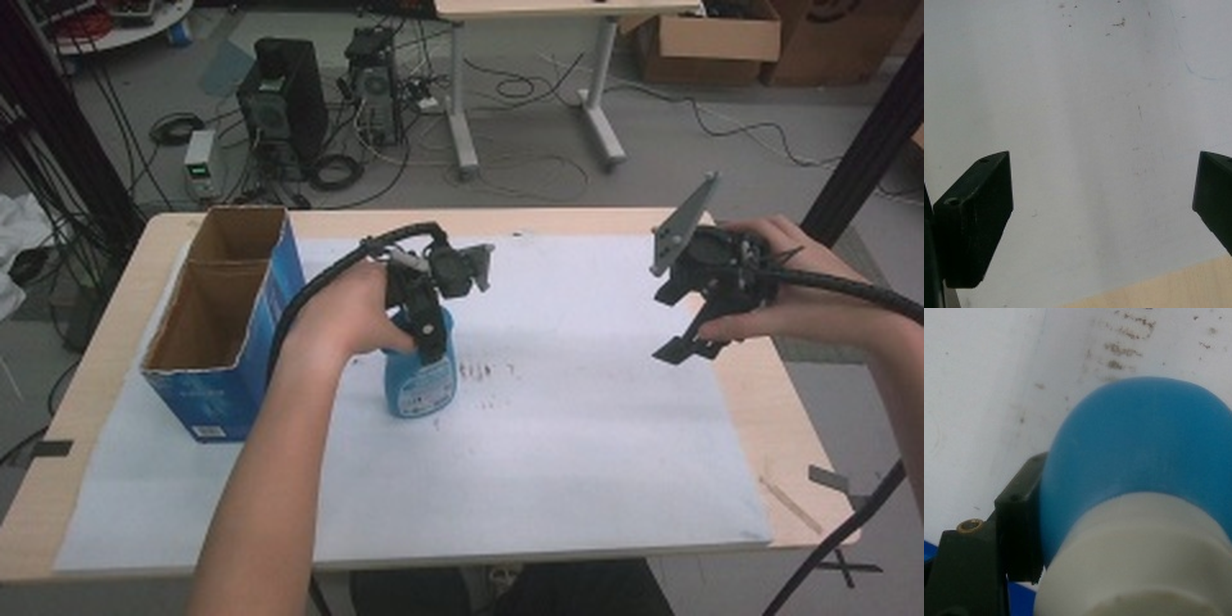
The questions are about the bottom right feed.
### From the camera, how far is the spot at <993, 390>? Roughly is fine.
I'd say 23cm.

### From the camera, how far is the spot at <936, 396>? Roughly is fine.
I'd say 24cm.

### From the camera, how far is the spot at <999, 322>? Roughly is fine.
I'd say 22cm.

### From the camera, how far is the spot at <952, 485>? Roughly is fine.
I'd say 26cm.

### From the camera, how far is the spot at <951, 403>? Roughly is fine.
I'd say 24cm.

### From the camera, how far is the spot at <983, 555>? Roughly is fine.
I'd say 6cm.

